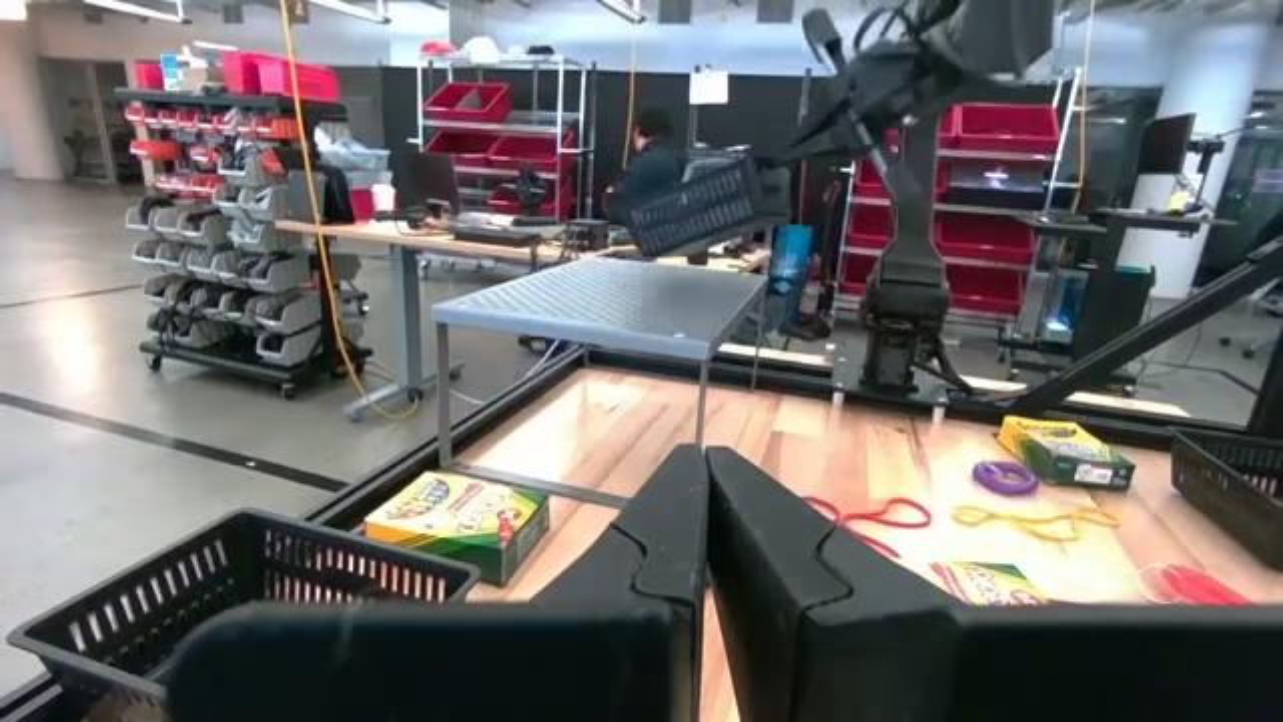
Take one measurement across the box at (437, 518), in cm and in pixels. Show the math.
Actual size ≈ 10.1 cm
Edges: (384, 505), (535, 543)
Size in pixels = √((535 - 384)² + (543 - 505)²) = 156 px
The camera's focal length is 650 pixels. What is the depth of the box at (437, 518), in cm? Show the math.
Depth = focal length · actual size / size in pixels = 650 · 10.1 / 156 = 42.1 cm
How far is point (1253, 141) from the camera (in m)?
3.38
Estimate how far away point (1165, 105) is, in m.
3.59
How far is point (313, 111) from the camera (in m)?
2.40
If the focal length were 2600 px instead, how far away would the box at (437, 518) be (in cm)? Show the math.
Depth = focal length · actual size / size in pixels = 2600 · 10.1 / 156 = 168.3 cm
